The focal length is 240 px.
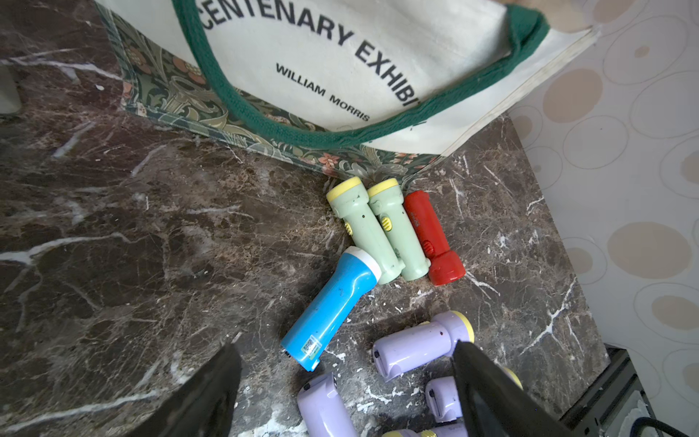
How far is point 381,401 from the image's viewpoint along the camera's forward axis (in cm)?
26.6

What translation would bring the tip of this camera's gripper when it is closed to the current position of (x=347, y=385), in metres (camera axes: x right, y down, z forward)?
(0.002, 0.113, 0.160)

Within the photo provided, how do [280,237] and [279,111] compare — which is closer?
[279,111]

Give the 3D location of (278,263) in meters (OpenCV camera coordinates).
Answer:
(-0.072, 0.045, 0.261)

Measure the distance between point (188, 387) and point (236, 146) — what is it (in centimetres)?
25.3

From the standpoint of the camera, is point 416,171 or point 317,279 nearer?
point 317,279

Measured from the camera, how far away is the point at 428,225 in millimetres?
328

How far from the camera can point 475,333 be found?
1.151 ft

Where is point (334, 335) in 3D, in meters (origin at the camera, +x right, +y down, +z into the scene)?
(-0.012, 0.118, 0.265)

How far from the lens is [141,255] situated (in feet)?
0.699

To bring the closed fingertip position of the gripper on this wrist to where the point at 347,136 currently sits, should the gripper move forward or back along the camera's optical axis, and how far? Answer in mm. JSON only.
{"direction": "forward", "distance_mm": 101}

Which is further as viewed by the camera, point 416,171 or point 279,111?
point 416,171

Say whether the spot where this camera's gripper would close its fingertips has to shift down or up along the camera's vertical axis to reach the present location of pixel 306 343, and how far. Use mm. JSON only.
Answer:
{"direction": "down", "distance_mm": 55}

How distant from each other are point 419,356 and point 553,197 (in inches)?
22.86

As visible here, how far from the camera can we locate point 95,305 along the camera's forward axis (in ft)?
0.628

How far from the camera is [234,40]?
0.536ft

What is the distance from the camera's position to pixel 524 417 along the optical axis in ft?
0.199

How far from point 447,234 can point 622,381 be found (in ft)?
1.564

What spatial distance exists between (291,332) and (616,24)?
79.1 centimetres

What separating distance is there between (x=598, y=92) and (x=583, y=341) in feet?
1.568

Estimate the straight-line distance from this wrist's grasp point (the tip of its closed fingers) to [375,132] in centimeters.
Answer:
14.9

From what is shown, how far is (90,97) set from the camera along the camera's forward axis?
231mm

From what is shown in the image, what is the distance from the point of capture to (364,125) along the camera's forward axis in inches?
8.35

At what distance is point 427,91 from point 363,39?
0.182ft

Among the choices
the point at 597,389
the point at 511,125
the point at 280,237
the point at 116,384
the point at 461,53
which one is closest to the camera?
the point at 461,53

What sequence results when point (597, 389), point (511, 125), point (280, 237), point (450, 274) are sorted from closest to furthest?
point (280, 237) < point (450, 274) < point (597, 389) < point (511, 125)

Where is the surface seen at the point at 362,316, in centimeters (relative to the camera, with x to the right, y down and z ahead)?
(2.0, 10.7, 28.5)
